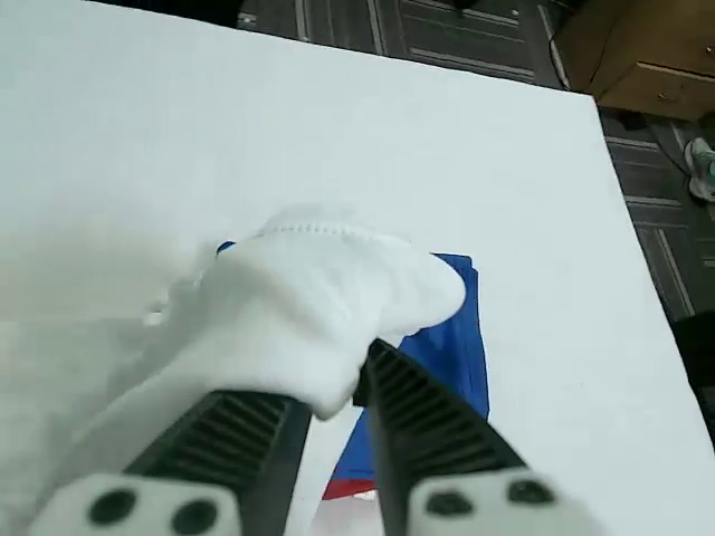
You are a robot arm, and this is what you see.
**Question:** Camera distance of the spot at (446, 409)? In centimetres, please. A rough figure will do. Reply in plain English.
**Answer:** From the viewpoint of this photo, the spot at (446, 409) is 10 cm away.

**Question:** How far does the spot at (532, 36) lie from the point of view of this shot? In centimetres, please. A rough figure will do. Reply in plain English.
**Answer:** The depth of the spot at (532, 36) is 180 cm.

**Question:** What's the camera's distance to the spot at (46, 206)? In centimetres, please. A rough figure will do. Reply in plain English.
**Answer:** The distance from the camera to the spot at (46, 206) is 31 cm.

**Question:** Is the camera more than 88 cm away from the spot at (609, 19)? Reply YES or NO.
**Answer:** YES

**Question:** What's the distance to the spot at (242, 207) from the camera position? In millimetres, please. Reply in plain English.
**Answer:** The estimated depth of the spot at (242, 207) from the camera is 355 mm.

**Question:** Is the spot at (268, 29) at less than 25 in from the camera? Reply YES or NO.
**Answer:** NO

